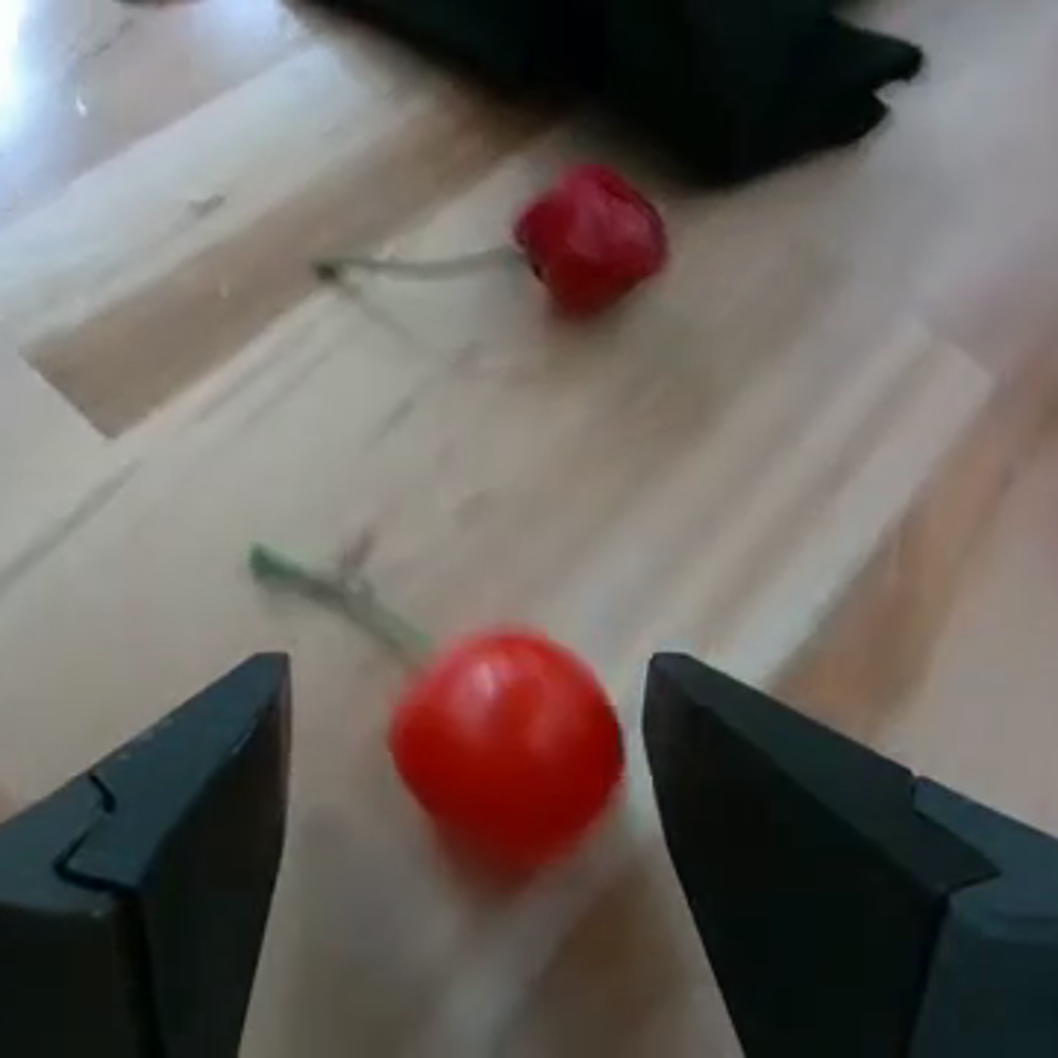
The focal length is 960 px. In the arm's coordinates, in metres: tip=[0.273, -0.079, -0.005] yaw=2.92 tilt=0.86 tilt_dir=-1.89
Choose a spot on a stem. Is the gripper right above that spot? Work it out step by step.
Stem: pixel (330, 592)
Going straight down, the gripper lands at: (487, 704)
Gap right in the picture ~ -0.019 m
Gap up in the picture ~ 0.016 m
Picture right, in the arm's axes = (cos(yaw), sin(yaw)) = (cos(2.92), sin(2.92)) = (-0.976, 0.220)
Picture up, in the arm's axes = (-sin(yaw), cos(yaw)) = (-0.220, -0.976)
Move = gap right * picture right + gap up * picture up = -0.019 * (-0.976, 0.220) + 0.016 * (-0.220, -0.976) = (0.015, -0.020) m
Target = tip + move = (0.273, -0.079) + (0.015, -0.020) = (0.288, -0.099) m
Distance to move = sqrt(0.015**2 + (-0.020)**2) = 0.025 m
Lined up (within 0.02 m)? 0.025 >= 0.02, so no
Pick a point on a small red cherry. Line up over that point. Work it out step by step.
Small red cherry: pixel (509, 745)
Going straight down, the gripper lands at: (487, 704)
Gap right in the picture ~ 0.000 m
Gap up in the picture ~ -0.006 m
Picture right, in the arm's axes = (cos(yaw), sin(yaw)) = (cos(2.92), sin(2.92)) = (-0.976, 0.220)
Picture up, in the arm's axes = (-sin(yaw), cos(yaw)) = (-0.220, -0.976)
Move = gap right * picture right + gap up * picture up = 0.000 * (-0.976, 0.220) + (-0.006) * (-0.220, -0.976) = (0.001, 0.006) m
Target = tip + move = (0.273, -0.079) + (0.001, 0.006) = (0.274, -0.073) m
Distance to move = sqrt(0.001**2 + 0.006**2) = 0.006 m
Lined up before moving (within 0.02 m)? 0.006 < 0.02, so yes
